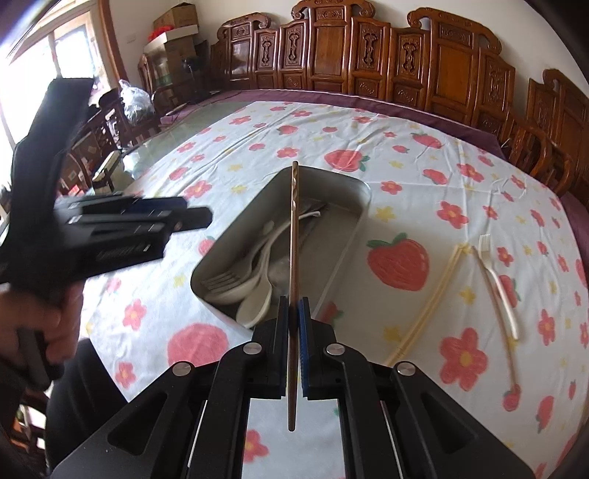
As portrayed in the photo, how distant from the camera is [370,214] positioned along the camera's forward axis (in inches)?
11.55

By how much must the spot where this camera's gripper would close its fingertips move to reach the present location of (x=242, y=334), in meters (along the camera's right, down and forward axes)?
(-0.052, 0.049, 0.081)

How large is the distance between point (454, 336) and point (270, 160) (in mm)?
402

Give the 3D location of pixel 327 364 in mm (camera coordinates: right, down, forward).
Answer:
(13, 43, 76)

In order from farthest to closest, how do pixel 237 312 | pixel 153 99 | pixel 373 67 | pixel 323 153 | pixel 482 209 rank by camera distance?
1. pixel 153 99
2. pixel 373 67
3. pixel 323 153
4. pixel 482 209
5. pixel 237 312

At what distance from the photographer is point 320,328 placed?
0.098 m

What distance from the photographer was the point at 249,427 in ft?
0.506

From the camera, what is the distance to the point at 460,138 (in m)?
0.664

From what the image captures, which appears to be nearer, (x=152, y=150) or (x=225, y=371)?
(x=225, y=371)

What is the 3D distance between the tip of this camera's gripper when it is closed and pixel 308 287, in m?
0.111

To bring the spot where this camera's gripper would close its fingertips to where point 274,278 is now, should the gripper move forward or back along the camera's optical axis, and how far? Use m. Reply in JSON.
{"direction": "forward", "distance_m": 0.113}

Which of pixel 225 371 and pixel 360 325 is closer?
pixel 225 371

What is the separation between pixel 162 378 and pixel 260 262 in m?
0.184

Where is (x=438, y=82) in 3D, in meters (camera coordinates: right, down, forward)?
(0.727, -0.830, 0.724)

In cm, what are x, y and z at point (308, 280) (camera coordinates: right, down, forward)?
(1.6, 3.5, 24.3)

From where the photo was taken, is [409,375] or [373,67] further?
[373,67]

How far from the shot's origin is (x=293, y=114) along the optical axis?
558 mm

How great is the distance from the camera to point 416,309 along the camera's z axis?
0.207 metres

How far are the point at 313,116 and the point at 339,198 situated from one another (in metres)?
0.369

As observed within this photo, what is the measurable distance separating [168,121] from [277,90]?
30.07 inches

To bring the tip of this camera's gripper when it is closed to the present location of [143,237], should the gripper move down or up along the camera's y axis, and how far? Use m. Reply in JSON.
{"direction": "up", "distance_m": 0.042}

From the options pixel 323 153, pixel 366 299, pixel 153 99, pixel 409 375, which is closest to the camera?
pixel 409 375

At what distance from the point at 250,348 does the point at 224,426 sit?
3.7 centimetres

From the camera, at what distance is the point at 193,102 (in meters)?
1.278

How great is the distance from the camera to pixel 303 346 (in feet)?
0.283

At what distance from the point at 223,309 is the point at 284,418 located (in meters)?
0.119

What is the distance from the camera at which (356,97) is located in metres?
0.955
